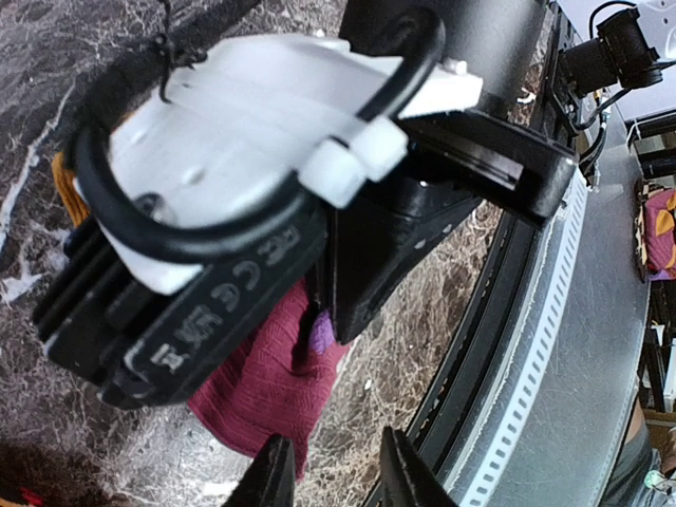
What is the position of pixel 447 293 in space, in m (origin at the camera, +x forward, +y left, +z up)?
(0.213, -0.072, -0.023)

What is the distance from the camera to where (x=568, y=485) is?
1.003 feet

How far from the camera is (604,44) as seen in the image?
0.285 meters

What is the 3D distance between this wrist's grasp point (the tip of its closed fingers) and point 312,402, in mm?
28

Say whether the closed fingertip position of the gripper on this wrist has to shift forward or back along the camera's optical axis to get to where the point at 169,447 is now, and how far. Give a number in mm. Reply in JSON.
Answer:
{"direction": "forward", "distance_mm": 39}

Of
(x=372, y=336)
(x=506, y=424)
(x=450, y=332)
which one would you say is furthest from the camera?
(x=506, y=424)

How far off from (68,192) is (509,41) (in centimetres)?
14.0

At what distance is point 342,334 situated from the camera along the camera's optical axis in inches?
5.19

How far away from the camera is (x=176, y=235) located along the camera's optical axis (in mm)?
39

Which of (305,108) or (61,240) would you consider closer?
(305,108)

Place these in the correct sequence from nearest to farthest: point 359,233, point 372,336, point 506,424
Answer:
point 359,233 → point 372,336 → point 506,424

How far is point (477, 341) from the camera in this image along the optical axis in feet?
0.738

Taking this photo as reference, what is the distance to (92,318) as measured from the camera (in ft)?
0.139

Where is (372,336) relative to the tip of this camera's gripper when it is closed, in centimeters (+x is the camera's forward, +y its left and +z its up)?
(9.3, -2.0, 1.0)

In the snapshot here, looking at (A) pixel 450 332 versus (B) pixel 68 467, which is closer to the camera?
(B) pixel 68 467

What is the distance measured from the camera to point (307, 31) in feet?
0.588

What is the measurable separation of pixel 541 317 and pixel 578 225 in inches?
5.17

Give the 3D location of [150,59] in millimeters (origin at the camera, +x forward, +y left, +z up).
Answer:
(136, 82, 90)

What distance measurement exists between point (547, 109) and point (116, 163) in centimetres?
40.3

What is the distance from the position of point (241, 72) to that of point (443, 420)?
0.723 feet

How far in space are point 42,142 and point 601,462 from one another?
2.224ft

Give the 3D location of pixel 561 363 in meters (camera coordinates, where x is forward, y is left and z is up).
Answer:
(0.283, -0.218, -0.102)

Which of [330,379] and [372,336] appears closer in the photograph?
[330,379]

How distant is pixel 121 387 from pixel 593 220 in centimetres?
45.8

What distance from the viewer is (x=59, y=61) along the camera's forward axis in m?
0.115

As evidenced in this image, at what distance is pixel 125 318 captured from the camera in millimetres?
42

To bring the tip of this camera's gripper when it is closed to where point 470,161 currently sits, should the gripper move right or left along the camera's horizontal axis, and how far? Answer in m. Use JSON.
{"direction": "right", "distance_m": 0.027}
